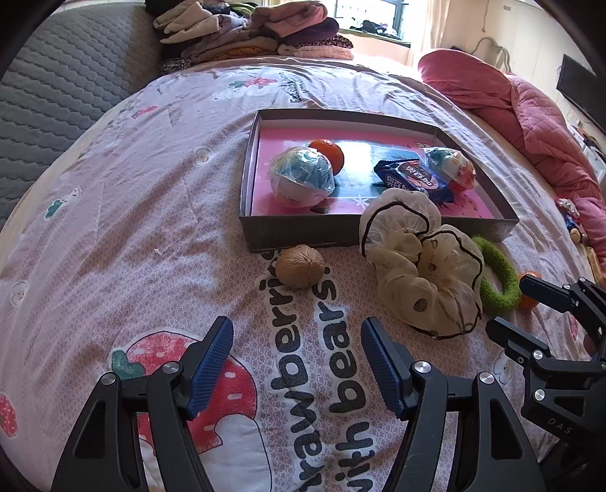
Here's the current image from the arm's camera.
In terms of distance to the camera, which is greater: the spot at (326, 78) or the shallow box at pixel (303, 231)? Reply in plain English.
The spot at (326, 78), by depth.

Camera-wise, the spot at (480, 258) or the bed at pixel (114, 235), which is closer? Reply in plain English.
It looks like the spot at (480, 258) is nearer.

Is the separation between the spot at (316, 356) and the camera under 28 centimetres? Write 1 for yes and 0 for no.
1

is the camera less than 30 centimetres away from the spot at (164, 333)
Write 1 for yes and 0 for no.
1

